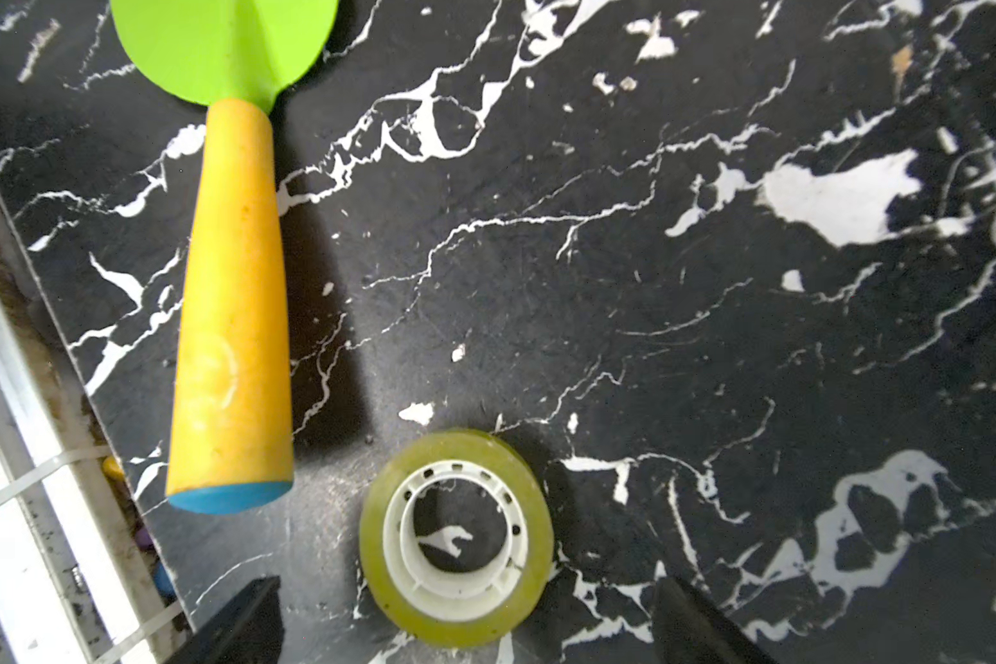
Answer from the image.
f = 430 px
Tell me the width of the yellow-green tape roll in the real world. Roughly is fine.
0.05 meters.
